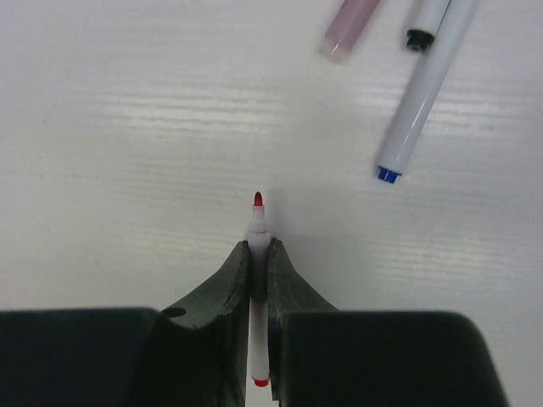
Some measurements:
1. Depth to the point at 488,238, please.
13.9 cm
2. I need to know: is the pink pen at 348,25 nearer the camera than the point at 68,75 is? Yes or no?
Yes
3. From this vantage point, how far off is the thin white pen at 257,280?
9.7 cm
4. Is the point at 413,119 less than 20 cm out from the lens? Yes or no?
Yes
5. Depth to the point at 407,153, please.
13.1 cm
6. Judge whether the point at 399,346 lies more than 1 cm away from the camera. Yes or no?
Yes
